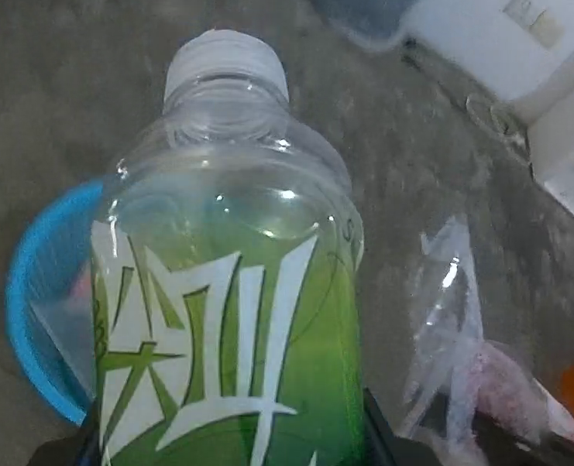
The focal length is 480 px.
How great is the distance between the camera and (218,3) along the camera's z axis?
3.249 feet

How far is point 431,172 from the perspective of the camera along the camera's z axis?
1008 millimetres

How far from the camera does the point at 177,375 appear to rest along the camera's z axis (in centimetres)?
8.6

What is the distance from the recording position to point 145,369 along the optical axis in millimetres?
88

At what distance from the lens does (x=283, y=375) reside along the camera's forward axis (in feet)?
0.289

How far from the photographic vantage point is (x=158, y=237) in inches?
3.87

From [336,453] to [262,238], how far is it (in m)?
0.046

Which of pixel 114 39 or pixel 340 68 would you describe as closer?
pixel 114 39

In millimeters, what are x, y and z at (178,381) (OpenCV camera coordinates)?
(-20, 28, 86)

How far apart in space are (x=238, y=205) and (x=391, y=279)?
749 millimetres

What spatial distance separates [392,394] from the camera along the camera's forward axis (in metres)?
0.715

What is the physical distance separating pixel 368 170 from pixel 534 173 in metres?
0.640

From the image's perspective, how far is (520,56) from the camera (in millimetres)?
1164

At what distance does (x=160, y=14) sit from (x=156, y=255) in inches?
37.64

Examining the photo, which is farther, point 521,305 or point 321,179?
point 521,305

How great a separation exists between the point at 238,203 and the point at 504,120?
139.7 centimetres

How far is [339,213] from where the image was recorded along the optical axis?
4.49 inches

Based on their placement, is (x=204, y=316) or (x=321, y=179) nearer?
(x=204, y=316)

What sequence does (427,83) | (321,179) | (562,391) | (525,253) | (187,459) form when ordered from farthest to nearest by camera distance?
(427,83)
(525,253)
(562,391)
(321,179)
(187,459)

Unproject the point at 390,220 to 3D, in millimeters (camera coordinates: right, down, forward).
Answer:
(196, -26, 885)

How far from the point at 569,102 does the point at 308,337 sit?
1.420 m

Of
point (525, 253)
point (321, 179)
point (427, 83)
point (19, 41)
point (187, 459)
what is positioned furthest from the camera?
point (427, 83)

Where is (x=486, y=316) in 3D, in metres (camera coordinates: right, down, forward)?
(0.405, 0.157, 0.889)
